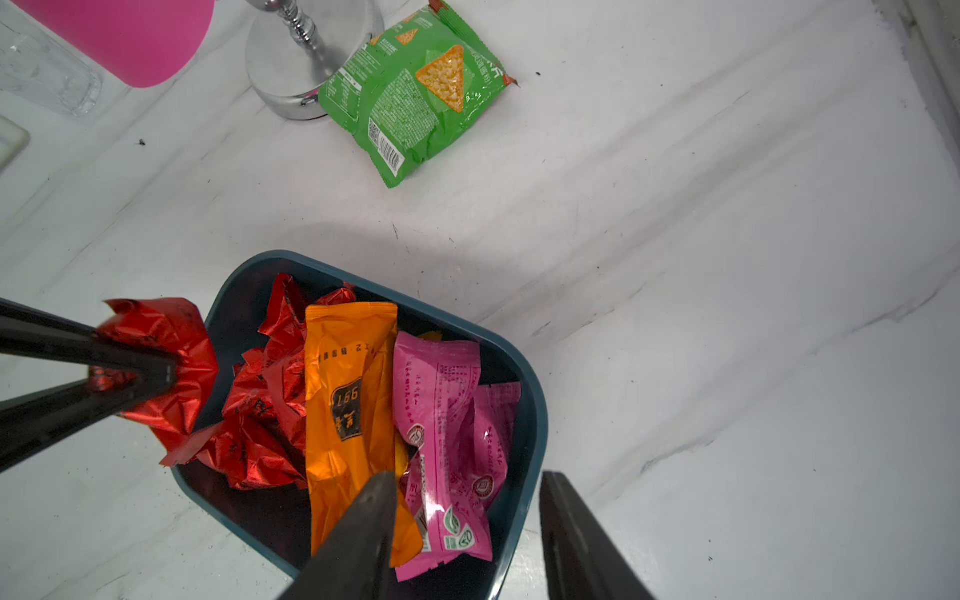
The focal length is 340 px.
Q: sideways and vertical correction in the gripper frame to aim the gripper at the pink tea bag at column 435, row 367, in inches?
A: 0.8 inches to the left, 1.2 inches down
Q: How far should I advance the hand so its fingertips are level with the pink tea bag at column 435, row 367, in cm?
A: about 9.4 centimetres
